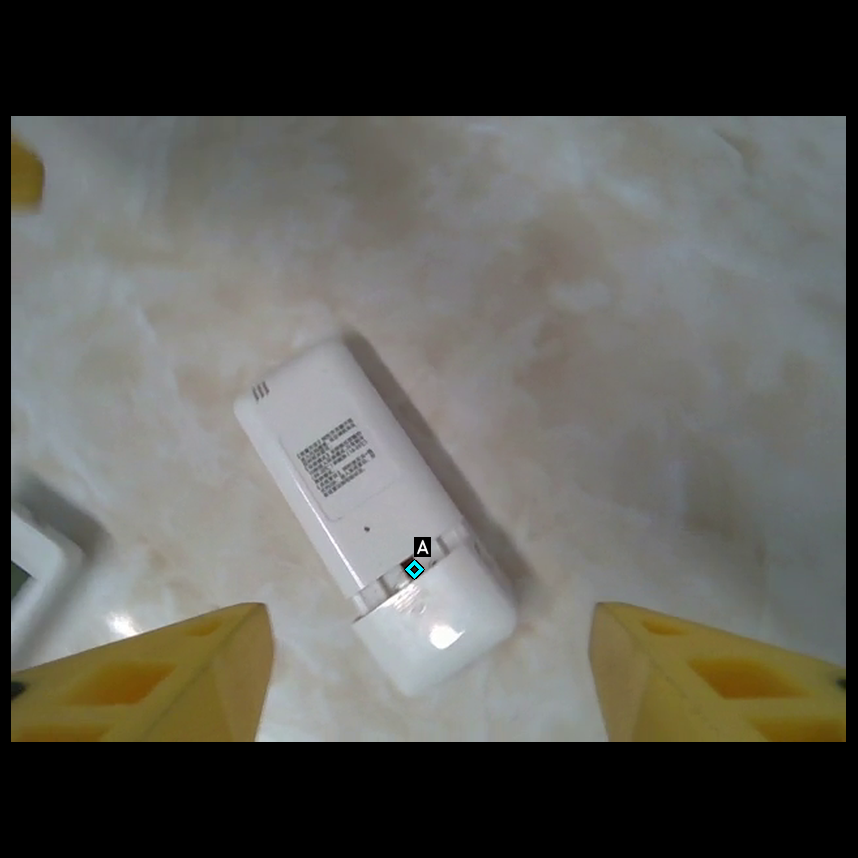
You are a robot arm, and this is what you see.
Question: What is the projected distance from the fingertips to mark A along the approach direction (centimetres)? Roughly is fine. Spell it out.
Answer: eight centimetres

